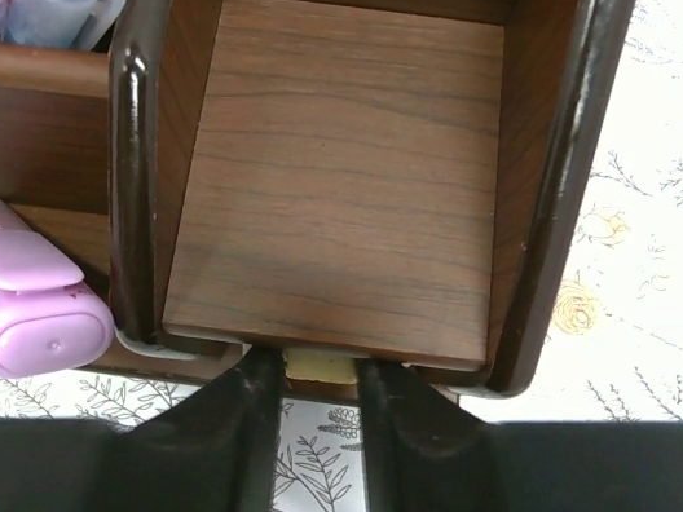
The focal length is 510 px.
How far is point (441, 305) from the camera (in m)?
0.10
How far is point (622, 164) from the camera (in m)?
0.21
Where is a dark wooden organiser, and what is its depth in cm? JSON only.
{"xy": [355, 138], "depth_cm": 11.2}
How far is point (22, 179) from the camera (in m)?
0.15
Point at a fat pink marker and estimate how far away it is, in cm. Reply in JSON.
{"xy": [32, 320], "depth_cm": 8.7}
